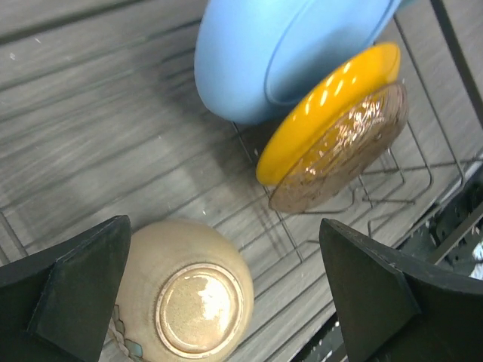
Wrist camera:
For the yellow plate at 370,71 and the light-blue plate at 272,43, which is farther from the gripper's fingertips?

yellow plate

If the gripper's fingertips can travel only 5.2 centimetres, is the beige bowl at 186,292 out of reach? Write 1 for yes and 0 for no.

1

